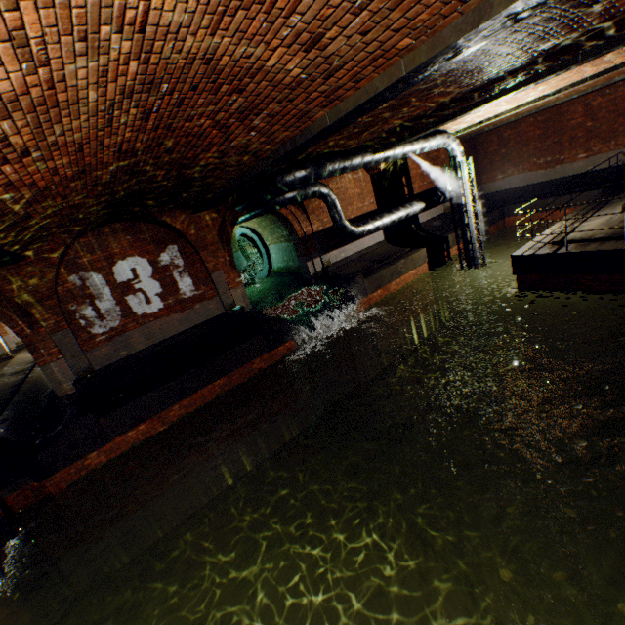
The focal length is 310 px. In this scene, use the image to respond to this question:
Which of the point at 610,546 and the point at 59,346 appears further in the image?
the point at 59,346

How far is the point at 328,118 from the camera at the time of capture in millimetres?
4160

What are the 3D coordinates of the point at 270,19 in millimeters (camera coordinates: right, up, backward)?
(-320, 2212, -2355)

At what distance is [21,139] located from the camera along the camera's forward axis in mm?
2838

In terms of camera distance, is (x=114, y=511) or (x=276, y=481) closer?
(x=114, y=511)

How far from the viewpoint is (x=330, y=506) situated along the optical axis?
31.8 ft

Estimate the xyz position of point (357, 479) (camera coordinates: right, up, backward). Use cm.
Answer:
(150, -549, -1031)

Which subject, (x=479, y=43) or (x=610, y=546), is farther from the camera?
(x=610, y=546)

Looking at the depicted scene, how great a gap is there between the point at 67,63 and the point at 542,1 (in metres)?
3.60

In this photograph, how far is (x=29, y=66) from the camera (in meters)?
2.04

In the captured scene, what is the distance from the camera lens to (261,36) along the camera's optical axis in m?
2.53

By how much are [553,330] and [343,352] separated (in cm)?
730

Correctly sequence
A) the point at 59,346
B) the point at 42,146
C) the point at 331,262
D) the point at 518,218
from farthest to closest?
the point at 518,218 > the point at 331,262 > the point at 59,346 > the point at 42,146

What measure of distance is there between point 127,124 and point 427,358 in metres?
14.3

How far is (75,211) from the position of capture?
21.1 feet

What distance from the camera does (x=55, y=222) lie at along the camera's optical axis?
6.46 m

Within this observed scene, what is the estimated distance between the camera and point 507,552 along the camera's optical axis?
728 cm

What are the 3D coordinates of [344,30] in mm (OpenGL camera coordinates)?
(266, 2365, -2623)

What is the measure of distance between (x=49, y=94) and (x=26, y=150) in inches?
41.4

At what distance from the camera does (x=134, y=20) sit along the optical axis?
6.55 feet

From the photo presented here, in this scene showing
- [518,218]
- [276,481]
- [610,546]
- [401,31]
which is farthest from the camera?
[518,218]

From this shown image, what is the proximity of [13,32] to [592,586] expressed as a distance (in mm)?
10881

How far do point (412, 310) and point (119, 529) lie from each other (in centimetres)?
1354
